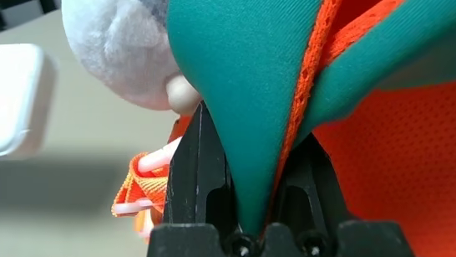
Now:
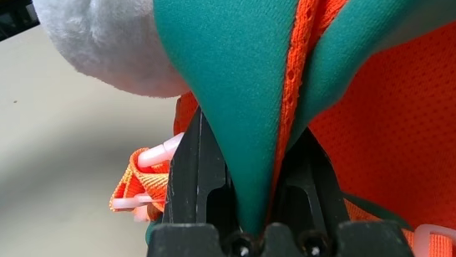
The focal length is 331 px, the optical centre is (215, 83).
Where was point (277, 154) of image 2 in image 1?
on the gripper
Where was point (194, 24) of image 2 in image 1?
moved
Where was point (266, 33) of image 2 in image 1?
moved
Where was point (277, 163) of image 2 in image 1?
on the gripper
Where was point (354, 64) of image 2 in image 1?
on the gripper
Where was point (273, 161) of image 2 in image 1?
on the gripper
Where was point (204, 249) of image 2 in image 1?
on the gripper
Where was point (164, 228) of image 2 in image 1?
on the gripper
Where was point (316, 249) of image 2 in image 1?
on the gripper
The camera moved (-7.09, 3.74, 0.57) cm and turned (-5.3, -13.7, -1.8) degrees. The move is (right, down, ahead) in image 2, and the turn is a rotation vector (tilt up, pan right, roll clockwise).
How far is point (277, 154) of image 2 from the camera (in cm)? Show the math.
In image 1: it moves with the camera, so can't triangulate
Depth: about 7.4 cm
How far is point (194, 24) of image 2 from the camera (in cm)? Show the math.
In image 1: it moved, so can't triangulate
Depth: about 7.7 cm
